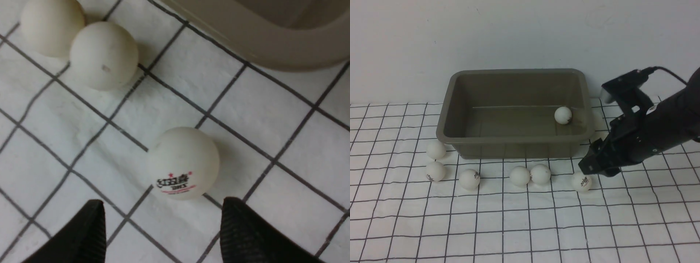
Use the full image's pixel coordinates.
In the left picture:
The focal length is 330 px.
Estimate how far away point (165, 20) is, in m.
0.220
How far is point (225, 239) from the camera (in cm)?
10.8
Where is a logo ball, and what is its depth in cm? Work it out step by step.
Location: (183, 163)
Edges: (145, 163), (219, 163)
Size in the image = 219 - 145 = 74 px
Real size ≈ 3.9 cm
Distance = focal length · real size / size in the image = 330 · 3.9 / 74 = 17.4 cm
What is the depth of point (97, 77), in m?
0.189
